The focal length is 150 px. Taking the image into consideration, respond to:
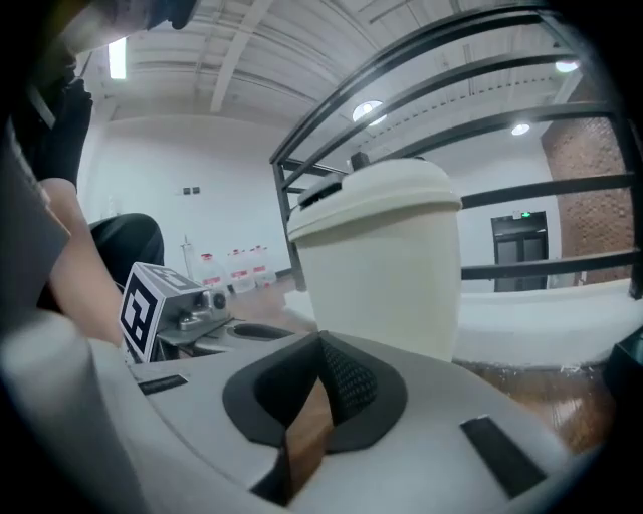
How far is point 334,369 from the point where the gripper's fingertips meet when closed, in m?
0.034

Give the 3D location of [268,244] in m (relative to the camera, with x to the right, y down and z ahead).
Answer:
(-0.814, -0.162, 2.263)

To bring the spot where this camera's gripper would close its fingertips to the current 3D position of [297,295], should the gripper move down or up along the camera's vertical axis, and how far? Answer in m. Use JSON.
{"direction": "down", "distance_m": 0.226}

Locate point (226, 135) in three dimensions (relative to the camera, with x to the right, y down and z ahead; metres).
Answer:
(-1.600, -2.026, 1.908)

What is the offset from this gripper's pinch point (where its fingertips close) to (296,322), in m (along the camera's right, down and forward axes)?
(-0.131, 0.326, 0.693)

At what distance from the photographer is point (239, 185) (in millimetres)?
2060

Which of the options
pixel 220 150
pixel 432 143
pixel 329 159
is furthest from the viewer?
pixel 329 159

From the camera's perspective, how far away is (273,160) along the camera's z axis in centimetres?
89.9

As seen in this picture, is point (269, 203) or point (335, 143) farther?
point (269, 203)

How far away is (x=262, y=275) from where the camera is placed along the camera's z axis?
79.86 inches

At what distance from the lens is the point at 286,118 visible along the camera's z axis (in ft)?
8.730

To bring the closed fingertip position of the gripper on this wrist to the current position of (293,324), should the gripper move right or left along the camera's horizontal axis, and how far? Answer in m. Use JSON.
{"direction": "left", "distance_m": 0.144}

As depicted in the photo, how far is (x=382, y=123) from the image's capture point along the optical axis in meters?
3.154

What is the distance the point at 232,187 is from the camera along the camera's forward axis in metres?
1.996

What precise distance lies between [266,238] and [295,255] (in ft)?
4.895

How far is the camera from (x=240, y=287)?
1.829m

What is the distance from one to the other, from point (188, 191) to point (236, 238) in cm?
98.6

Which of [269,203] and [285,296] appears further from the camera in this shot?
[269,203]

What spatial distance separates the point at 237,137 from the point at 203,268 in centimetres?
225.4

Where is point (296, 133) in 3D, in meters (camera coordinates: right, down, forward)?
(-0.132, -0.655, 0.680)

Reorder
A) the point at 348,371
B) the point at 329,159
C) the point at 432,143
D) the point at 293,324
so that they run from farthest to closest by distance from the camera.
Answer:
the point at 329,159, the point at 293,324, the point at 432,143, the point at 348,371

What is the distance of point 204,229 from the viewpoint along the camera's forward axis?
173.7 cm

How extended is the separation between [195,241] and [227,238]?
17.18 inches

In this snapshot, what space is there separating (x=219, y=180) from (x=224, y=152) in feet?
1.764

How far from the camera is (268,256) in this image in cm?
223.9

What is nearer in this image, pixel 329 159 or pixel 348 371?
pixel 348 371

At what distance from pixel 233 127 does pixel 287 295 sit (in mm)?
2988
